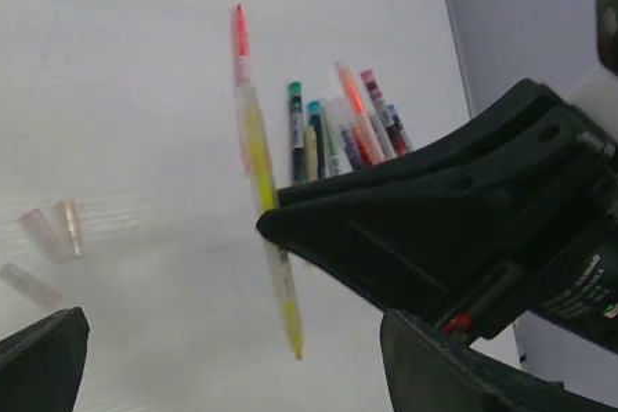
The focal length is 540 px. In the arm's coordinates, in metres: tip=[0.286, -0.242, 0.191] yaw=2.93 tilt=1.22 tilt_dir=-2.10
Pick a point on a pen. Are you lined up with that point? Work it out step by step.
Pen: pixel (368, 138)
Spot straight below the gripper: (21, 348)
Offset right in the image ≈ 0.296 m
Offset up in the image ≈ 0.203 m
Image right, in the arm's axes = (cos(yaw), sin(yaw)) = (cos(2.93), sin(2.93)) = (-0.978, 0.210)
Image up, in the arm's axes = (-sin(yaw), cos(yaw)) = (-0.210, -0.978)
Move = offset right * image right + offset up * image up = 0.296 * (-0.978, 0.210) + 0.203 * (-0.210, -0.978) = (-0.332, -0.136) m
Target = tip + move = (0.286, -0.242) + (-0.332, -0.136) = (-0.046, -0.378) m
Length of the move = sqrt((-0.332)^2 + (-0.136)^2) = 0.359 m
Lined up (within 0.02 m)? 0.359 >= 0.02, so no
